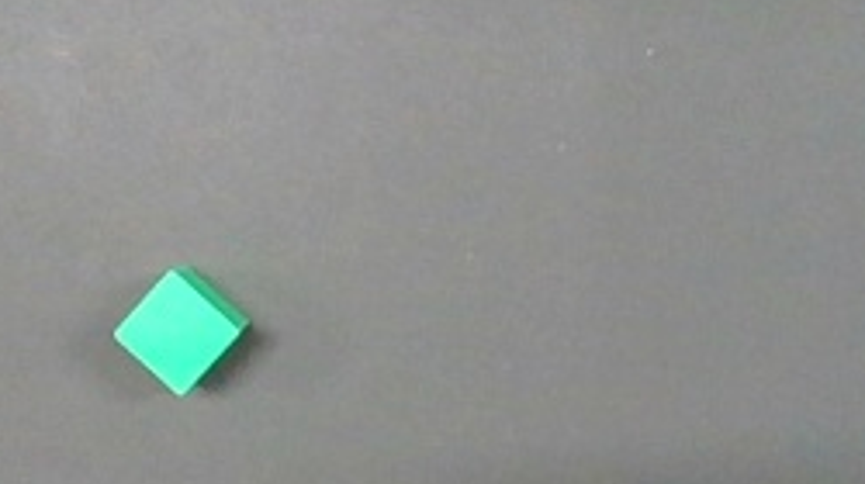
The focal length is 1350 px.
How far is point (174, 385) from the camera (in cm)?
52.5
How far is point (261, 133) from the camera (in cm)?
54.2
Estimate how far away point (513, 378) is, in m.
0.548
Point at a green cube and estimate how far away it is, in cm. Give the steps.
Pixel: (185, 333)
Opposite edges: (145, 372), (219, 290)
Size in the image = sqrt((219 - 145)**2 + (372 - 290)**2) = 110 px
True size ~ 4.3 cm
Depth = focal length * true size / size in the image = 1350 * 4.3 / 110 = 52.8 cm
